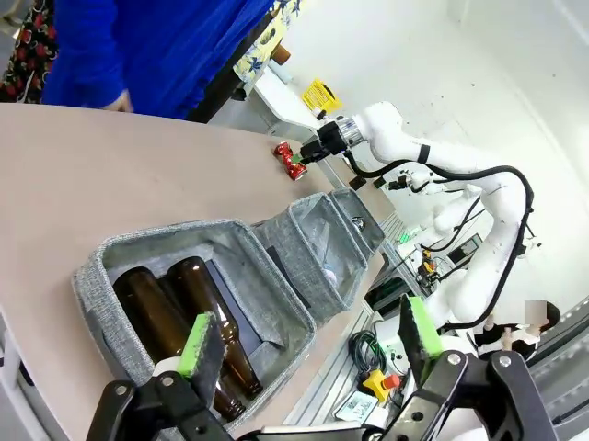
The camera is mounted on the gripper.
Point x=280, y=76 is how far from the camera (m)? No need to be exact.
1.84m
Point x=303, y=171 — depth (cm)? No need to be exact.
101cm
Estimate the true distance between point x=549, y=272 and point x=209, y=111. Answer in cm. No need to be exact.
363cm
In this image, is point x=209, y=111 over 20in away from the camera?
yes
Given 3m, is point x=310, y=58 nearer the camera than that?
yes
